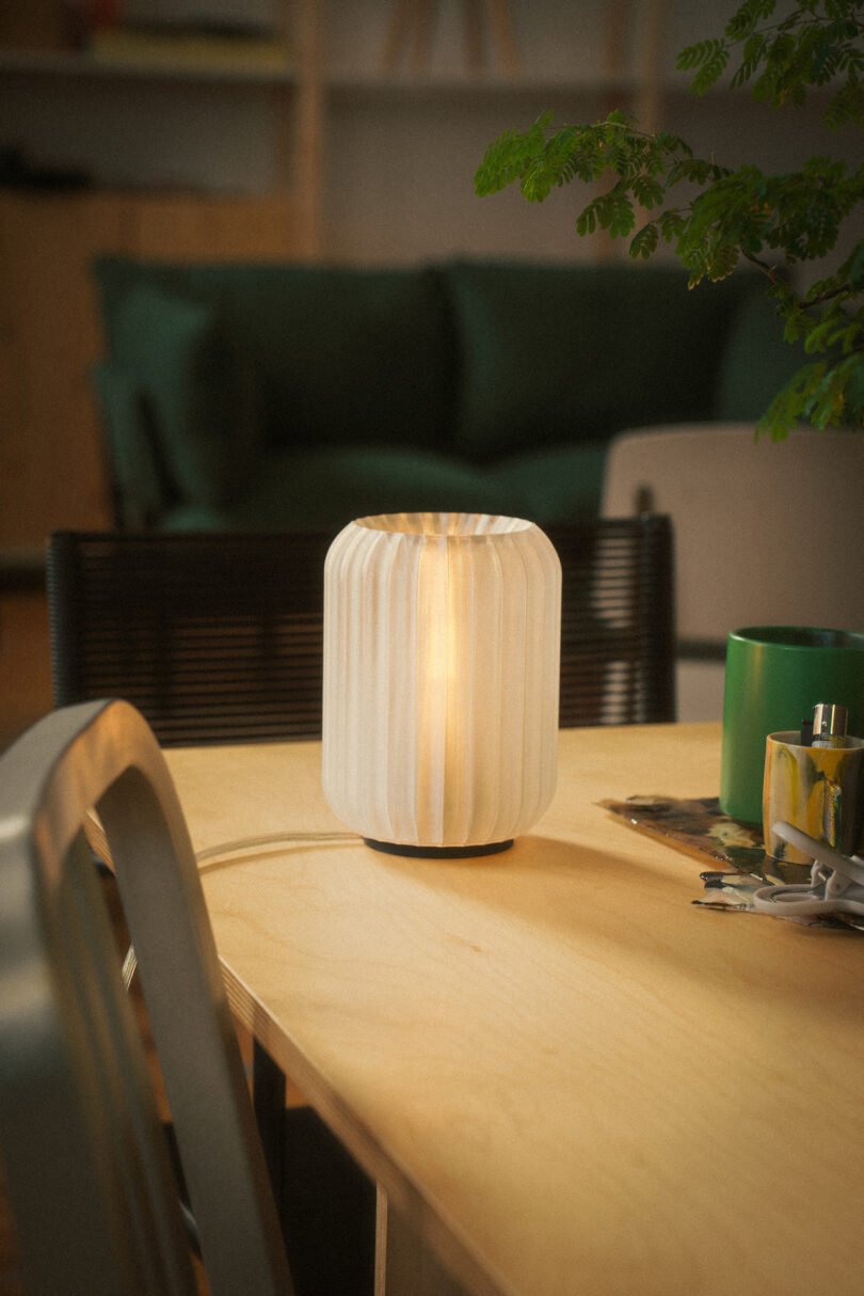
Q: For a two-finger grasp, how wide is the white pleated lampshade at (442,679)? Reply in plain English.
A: About 15 cm across.
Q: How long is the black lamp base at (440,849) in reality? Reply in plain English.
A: I make the black lamp base at (440,849) about 9 cm.
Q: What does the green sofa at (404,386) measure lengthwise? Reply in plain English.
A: close to 137 cm
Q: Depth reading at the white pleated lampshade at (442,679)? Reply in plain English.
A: Depth: 134 cm.
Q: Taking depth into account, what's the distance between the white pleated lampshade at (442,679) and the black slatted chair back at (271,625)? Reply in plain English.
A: It comes to 51 cm.
